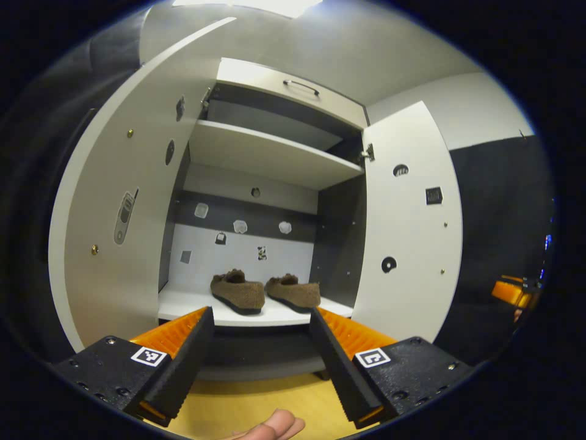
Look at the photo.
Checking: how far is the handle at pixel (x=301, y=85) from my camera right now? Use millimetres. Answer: around 464 mm
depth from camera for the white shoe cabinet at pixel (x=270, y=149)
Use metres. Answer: around 0.459 m
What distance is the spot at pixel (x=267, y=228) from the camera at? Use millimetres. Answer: around 636 mm
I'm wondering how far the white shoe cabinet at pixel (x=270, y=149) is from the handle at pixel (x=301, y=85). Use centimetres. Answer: around 27.9 cm
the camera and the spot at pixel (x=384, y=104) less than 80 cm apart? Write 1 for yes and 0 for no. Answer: 0
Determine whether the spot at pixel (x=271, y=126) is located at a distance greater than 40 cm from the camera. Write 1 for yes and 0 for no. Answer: 1
